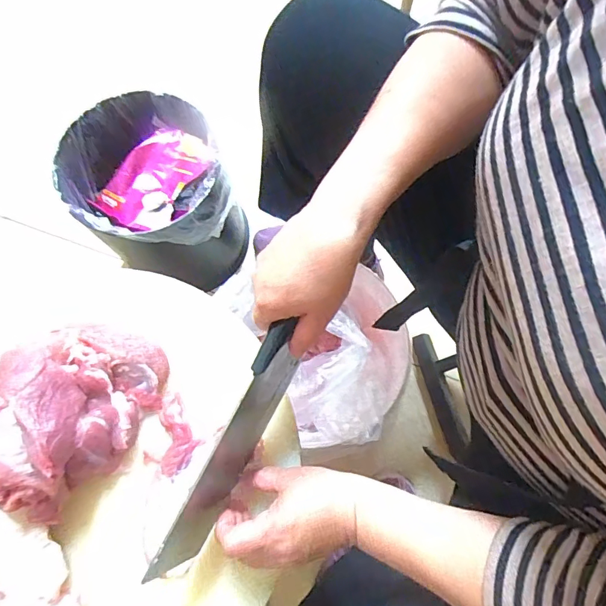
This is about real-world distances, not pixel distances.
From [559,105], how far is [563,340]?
0.112 meters

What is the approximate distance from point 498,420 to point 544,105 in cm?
21.0

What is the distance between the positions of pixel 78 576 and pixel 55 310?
24.68 inches

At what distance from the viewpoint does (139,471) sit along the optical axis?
0.421 metres

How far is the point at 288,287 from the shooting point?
1.018 feet

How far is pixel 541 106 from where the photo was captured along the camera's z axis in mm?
217

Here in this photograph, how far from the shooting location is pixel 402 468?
0.698 metres

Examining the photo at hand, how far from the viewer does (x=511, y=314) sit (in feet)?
0.767

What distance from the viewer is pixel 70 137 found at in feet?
1.954

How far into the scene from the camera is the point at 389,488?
354 mm

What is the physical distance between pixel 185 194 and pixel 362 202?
41.0 cm

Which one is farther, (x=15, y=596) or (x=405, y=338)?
(x=405, y=338)

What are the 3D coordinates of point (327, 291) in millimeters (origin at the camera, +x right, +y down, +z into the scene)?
(17, -8, 310)

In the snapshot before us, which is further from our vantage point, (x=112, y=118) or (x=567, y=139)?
(x=112, y=118)

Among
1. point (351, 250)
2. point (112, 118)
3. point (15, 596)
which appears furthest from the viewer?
point (112, 118)

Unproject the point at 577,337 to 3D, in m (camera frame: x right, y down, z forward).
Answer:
(0.120, 0.015, 0.191)

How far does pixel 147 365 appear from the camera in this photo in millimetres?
425

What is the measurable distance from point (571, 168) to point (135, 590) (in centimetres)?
47.0

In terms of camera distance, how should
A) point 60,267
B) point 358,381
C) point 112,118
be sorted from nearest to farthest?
point 358,381 → point 112,118 → point 60,267

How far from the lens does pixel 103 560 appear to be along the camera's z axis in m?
0.402

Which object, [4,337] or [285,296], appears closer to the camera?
[285,296]

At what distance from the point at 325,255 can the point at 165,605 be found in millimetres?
351

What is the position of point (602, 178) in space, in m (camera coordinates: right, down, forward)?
(0.131, -0.054, 0.190)
